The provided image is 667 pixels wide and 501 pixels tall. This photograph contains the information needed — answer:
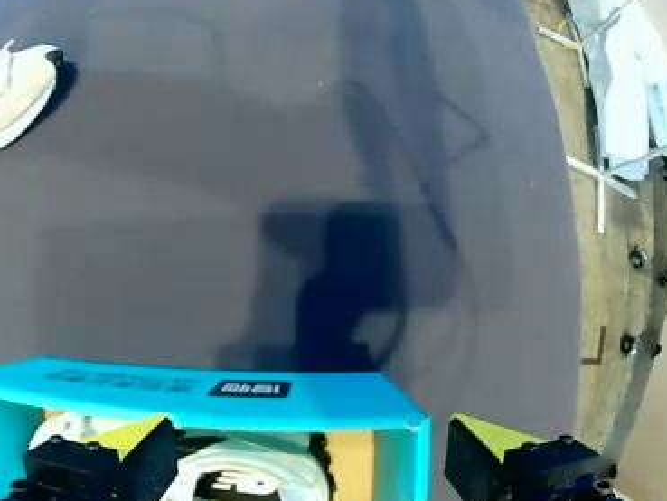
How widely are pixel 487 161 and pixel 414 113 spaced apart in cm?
9.1

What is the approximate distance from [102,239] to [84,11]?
0.354 metres

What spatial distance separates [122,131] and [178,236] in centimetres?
14.2

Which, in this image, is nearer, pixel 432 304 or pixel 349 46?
pixel 432 304

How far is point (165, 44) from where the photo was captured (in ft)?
1.221

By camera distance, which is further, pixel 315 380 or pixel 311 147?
pixel 311 147

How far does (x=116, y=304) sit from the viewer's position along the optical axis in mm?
329

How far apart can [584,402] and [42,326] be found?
5.081 feet

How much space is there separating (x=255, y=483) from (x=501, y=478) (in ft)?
0.852

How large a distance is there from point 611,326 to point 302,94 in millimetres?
1414

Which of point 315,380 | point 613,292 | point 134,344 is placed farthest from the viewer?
point 613,292

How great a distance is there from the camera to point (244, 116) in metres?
0.363

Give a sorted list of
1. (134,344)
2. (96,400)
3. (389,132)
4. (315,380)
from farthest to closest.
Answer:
(389,132) → (134,344) → (315,380) → (96,400)

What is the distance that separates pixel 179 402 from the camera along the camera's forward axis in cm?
21.4

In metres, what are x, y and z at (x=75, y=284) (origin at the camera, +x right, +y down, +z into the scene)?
(-0.265, 0.032, 0.328)

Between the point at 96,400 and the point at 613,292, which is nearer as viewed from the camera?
the point at 96,400

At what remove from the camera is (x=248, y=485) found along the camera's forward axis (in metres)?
0.267

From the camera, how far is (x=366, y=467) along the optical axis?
31.8 cm

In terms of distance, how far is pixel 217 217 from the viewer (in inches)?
13.65

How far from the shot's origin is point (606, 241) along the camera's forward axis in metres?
1.203

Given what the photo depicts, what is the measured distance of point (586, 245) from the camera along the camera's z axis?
119.0cm

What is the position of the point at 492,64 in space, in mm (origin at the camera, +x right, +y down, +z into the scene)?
(193, -226, 394)

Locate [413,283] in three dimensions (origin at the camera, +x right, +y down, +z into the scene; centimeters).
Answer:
(7.4, 3.0, 35.0)
